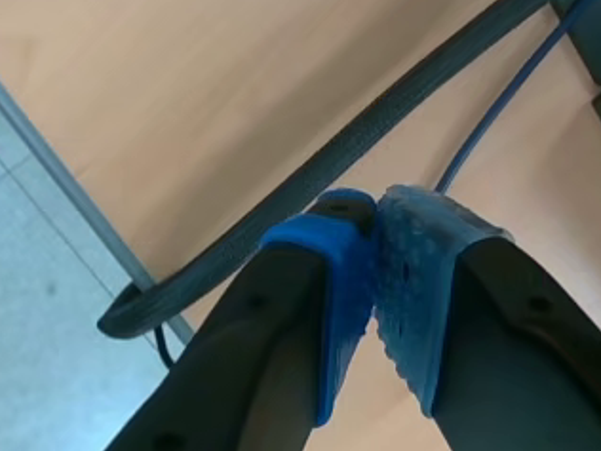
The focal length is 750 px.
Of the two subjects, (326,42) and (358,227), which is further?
(326,42)

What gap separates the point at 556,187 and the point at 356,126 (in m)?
0.123

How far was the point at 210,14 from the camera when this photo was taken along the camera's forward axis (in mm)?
339

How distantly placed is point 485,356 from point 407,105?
0.821 feet

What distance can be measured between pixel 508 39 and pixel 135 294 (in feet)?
0.735

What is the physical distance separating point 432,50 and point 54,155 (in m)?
0.185

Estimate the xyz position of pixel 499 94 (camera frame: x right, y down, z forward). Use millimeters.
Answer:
(99, -66, 370)

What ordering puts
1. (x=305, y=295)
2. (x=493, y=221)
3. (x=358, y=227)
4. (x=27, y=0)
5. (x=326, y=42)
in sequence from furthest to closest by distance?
(x=493, y=221) > (x=326, y=42) > (x=27, y=0) > (x=358, y=227) > (x=305, y=295)

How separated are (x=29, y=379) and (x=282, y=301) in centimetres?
113.4

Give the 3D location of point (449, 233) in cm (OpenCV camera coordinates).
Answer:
(2.2, 0.1, 10.8)

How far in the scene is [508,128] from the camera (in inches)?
14.75

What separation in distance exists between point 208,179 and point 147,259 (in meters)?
0.047

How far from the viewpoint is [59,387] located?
3.739 ft

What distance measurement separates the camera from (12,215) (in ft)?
3.550

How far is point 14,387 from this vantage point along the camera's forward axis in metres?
1.129

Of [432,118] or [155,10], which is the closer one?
[155,10]

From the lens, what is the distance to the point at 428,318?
111 mm

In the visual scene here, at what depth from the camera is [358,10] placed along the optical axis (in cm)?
35.1

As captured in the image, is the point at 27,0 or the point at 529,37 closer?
the point at 27,0

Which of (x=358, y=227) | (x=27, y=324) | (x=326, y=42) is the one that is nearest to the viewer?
(x=358, y=227)

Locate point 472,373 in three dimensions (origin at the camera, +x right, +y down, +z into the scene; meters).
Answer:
(0.023, 0.020, 0.101)

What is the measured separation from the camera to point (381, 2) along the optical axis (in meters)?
0.352

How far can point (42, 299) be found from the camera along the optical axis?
1.111 metres
